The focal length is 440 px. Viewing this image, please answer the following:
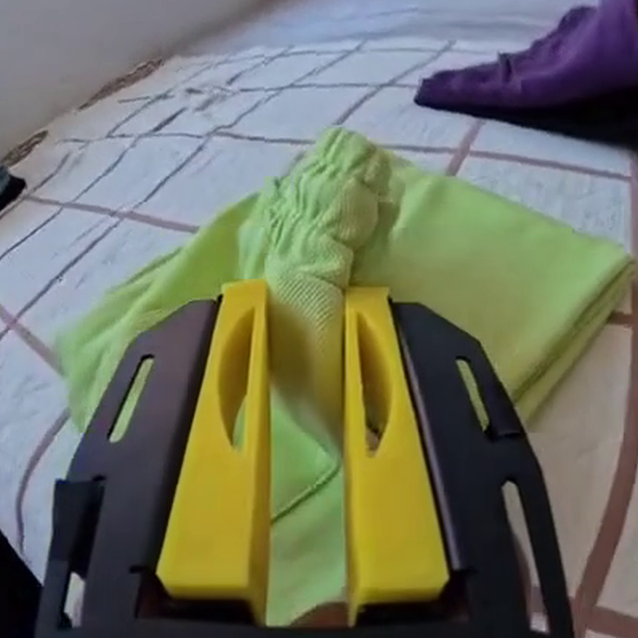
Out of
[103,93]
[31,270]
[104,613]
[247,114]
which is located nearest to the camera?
[104,613]

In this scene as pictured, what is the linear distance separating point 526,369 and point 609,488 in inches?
3.36

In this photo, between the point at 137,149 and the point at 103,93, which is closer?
the point at 137,149

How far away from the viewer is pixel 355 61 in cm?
76.4

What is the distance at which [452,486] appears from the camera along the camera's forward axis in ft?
0.230

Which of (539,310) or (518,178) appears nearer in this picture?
(539,310)

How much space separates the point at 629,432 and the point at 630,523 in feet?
0.185

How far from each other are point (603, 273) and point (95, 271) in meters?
0.489

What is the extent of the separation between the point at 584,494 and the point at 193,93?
94.8 cm

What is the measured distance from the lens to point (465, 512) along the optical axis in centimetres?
6.6

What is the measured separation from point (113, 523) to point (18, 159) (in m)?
1.217

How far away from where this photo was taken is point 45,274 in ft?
1.632

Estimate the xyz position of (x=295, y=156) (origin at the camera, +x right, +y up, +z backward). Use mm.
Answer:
(-29, 201, -534)

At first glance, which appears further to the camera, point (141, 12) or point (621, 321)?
point (141, 12)

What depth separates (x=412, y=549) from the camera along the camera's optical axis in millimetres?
62

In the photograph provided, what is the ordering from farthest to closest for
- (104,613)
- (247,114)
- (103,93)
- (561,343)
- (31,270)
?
1. (103,93)
2. (247,114)
3. (31,270)
4. (561,343)
5. (104,613)

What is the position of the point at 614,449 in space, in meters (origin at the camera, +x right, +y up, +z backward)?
(0.171, -0.073, -0.218)

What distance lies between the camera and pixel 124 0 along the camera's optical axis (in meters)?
1.176

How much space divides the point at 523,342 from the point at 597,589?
0.495 feet

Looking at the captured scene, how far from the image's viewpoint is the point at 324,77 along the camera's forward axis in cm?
72.5

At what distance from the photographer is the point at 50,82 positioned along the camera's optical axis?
3.566 ft

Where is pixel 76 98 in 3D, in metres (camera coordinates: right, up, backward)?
(-0.738, 0.683, -1.165)

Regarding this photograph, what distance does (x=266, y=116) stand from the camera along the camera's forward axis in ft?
2.142
